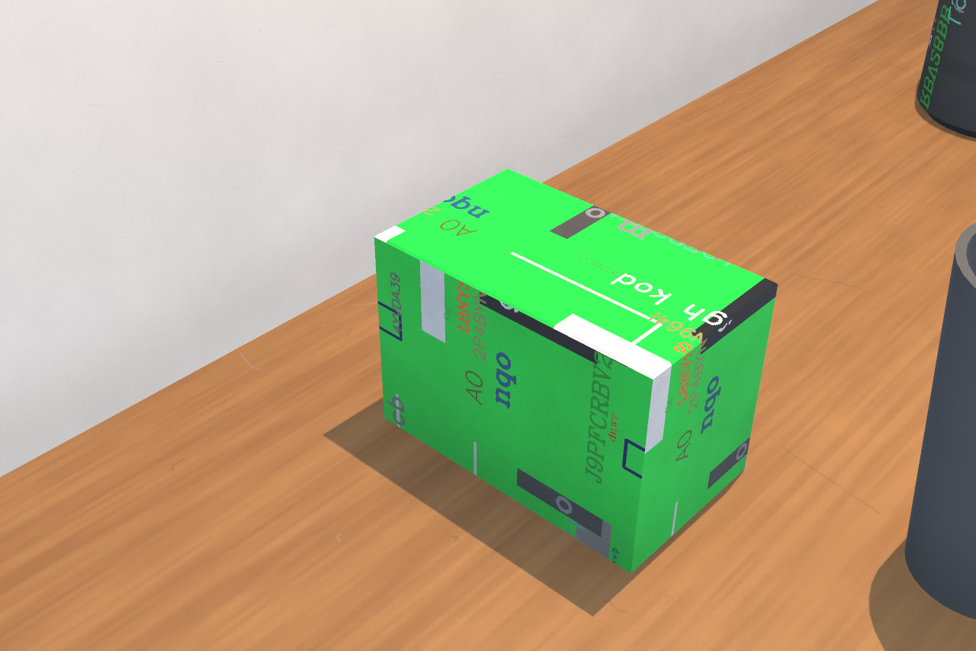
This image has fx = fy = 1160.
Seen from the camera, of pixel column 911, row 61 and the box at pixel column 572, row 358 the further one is pixel column 911, row 61.
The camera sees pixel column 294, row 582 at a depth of 36.9 cm.
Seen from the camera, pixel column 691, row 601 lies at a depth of 36.4 cm.
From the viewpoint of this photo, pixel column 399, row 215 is 56.6 cm away.
